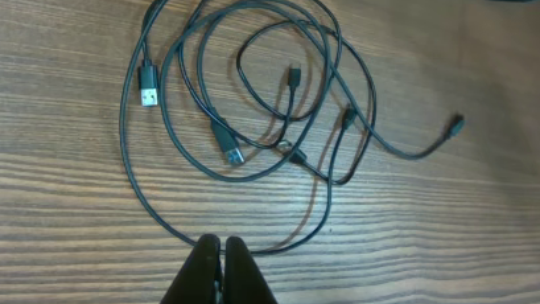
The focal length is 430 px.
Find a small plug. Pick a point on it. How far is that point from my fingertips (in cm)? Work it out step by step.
Where the fingertips would meet: pixel (222, 257), depth: about 9.5 cm
Small plug: pixel (148, 72), depth: about 32.1 cm
Forward = object depth - fingertip depth = 32.1 - 9.5 = 22.6 cm
Right of the fingertips: about -5.8 cm
Down from the fingertips: about -5.8 cm
Distance = sqrt(forward^2 + right^2 + down^2) = sqrt(22.6^2 + (-5.8)^2 + (-5.8)^2) = 24.0 cm
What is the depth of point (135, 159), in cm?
31.4
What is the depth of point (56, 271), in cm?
28.1
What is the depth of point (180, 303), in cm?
6.4
